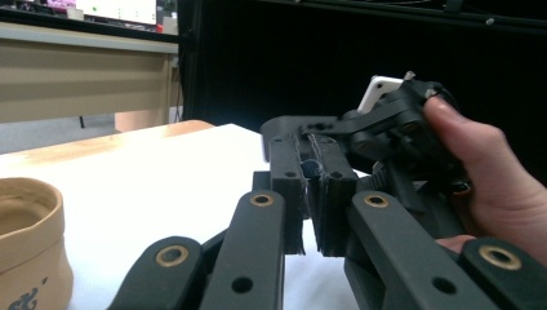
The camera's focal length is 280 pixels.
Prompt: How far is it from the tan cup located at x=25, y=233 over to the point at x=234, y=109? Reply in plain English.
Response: About 51.8 inches apart.

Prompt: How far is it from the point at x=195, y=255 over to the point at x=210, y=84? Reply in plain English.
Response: About 59.0 inches apart.

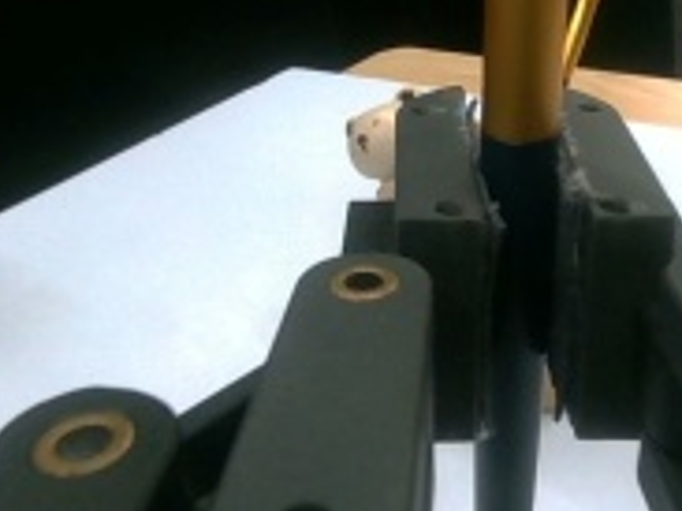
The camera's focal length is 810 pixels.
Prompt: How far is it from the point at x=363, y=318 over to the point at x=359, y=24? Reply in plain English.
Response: About 59.4 inches apart.

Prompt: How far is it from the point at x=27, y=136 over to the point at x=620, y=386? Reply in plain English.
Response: About 46.5 inches apart.

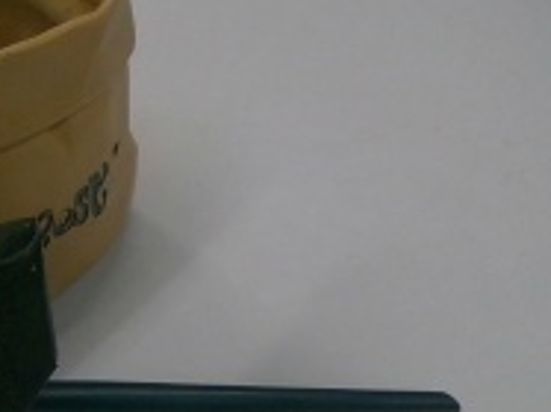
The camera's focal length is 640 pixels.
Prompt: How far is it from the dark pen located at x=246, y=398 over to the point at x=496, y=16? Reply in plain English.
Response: About 9.8 inches apart.

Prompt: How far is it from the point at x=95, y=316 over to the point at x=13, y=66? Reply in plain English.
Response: About 3.0 inches apart.

